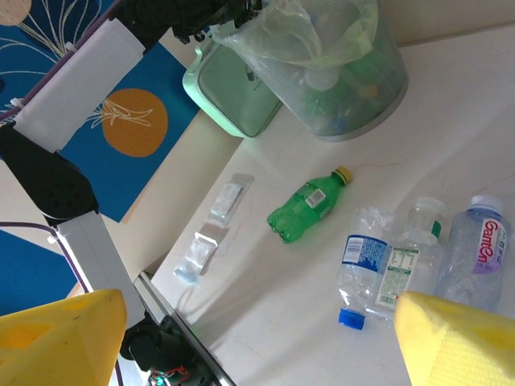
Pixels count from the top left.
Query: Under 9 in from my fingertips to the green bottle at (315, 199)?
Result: No
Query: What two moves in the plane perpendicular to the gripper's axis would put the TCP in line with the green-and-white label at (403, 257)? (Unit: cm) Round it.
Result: Go 16 cm right and 15 cm down.
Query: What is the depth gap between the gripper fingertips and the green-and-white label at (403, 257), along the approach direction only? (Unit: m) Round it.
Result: Around 0.22 m to go.
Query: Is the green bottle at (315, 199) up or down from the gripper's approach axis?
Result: You'd move down.
